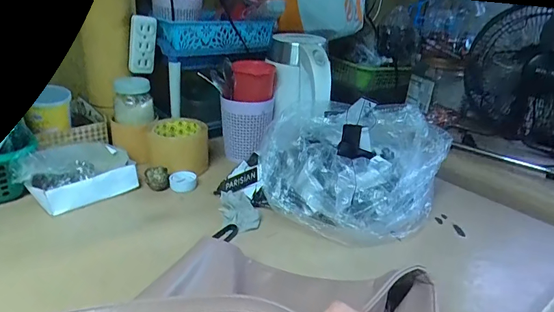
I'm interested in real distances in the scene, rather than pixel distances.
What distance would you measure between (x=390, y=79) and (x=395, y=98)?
0.253 feet

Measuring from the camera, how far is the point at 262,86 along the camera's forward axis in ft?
2.276

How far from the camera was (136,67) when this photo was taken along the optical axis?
2.349 ft

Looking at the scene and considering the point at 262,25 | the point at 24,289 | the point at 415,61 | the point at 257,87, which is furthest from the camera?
the point at 415,61

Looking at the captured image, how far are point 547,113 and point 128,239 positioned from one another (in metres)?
0.884

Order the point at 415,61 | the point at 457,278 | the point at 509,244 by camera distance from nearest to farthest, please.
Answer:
the point at 457,278 < the point at 509,244 < the point at 415,61

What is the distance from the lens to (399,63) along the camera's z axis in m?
1.098

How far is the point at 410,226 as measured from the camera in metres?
0.539

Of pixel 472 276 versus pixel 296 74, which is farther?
pixel 296 74

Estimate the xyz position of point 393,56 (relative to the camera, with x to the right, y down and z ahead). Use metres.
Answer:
(0.325, -0.277, 1.098)

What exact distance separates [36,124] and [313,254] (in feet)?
1.577

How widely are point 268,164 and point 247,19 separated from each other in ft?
1.135

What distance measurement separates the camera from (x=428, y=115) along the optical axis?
3.417ft

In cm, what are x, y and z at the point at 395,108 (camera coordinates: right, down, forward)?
(18.4, -7.4, 61.1)

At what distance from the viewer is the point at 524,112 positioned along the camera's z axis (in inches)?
36.72

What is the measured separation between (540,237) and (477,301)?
7.65 inches

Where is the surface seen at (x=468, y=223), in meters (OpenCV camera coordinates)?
(0.284, 0.100, 0.584)

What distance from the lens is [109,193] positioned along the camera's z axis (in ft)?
1.915

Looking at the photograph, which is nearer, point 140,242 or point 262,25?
point 140,242

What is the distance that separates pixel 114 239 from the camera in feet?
1.686

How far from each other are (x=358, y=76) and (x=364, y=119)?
430 millimetres

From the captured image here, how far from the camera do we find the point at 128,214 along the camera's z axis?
562 mm

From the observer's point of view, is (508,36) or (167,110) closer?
(167,110)
